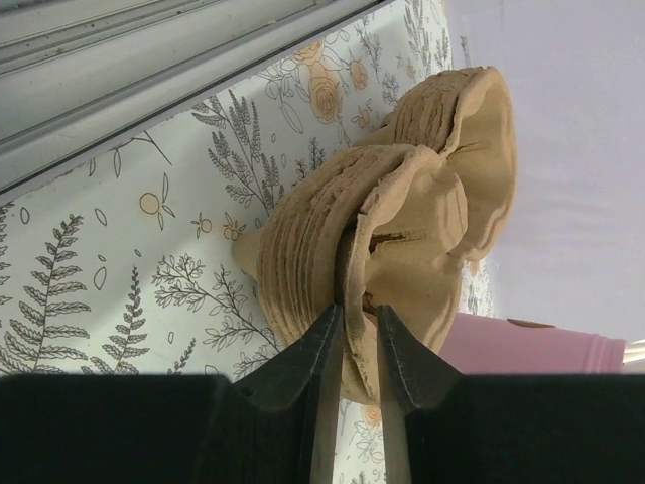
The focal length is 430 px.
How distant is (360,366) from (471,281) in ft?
1.156

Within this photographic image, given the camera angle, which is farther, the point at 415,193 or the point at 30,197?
the point at 415,193

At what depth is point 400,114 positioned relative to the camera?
0.224 metres

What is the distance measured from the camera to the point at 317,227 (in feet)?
0.492

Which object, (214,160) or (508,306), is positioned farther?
(508,306)

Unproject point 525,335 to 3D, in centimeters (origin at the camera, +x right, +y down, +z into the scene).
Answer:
(15.5, 7.1, 31.4)

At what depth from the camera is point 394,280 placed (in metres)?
0.226

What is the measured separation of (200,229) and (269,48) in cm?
9.7

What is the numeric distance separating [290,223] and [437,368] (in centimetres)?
8.9

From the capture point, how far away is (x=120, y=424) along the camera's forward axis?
0.107 feet

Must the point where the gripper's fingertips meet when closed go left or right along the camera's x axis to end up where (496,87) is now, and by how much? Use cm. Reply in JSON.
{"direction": "right", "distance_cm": 8.6}

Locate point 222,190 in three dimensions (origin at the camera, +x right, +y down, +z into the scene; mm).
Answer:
(-45, -24, 203)

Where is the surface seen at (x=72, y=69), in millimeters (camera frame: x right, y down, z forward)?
(-84, -59, 156)

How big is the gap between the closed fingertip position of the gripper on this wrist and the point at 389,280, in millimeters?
81

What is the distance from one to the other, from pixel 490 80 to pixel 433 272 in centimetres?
10.9

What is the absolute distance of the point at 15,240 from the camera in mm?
146

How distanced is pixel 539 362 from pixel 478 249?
0.105m

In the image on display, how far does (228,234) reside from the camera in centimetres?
20.8

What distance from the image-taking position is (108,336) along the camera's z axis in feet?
0.558

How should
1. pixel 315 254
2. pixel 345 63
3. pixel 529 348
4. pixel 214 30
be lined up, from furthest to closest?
pixel 529 348 → pixel 345 63 → pixel 214 30 → pixel 315 254

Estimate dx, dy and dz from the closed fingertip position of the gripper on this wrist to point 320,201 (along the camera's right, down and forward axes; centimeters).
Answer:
(-1.3, -3.5, 0.8)

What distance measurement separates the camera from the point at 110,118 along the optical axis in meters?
0.165

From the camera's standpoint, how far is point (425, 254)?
219mm

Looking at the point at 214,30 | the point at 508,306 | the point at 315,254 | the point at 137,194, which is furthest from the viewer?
the point at 508,306

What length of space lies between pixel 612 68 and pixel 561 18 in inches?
2.30

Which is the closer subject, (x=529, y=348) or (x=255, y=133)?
(x=255, y=133)

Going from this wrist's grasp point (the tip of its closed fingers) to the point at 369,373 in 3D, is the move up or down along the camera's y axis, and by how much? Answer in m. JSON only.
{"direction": "down", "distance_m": 0.026}
